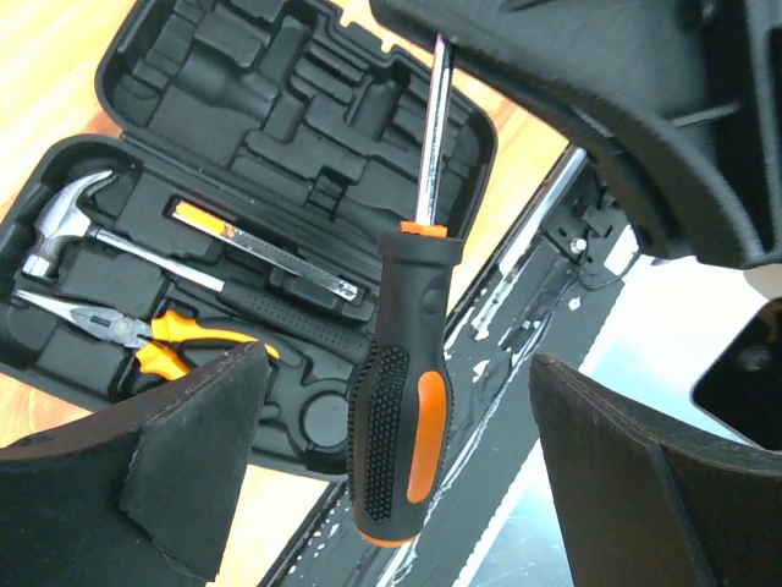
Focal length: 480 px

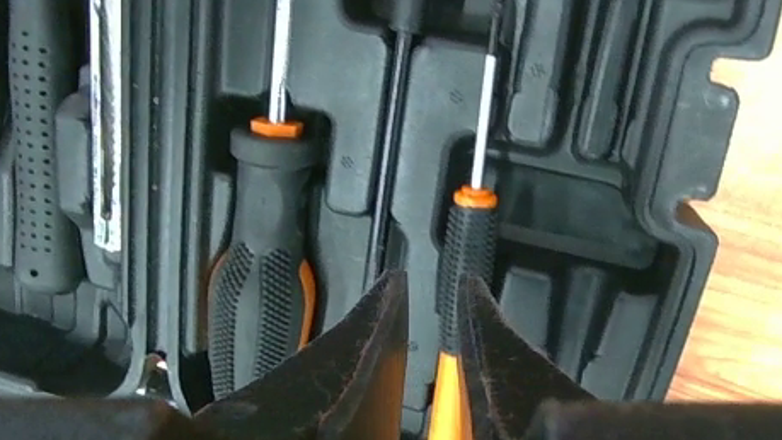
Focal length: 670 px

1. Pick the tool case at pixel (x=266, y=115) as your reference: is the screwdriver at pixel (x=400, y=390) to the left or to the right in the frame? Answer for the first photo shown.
Right
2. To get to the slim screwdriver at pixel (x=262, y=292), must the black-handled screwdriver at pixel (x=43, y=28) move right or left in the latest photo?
Right
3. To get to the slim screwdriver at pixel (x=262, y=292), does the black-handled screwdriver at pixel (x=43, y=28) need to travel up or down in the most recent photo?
Down
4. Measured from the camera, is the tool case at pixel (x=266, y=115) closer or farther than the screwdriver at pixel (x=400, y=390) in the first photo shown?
Farther
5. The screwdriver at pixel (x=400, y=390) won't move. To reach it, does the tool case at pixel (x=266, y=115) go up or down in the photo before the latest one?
Down
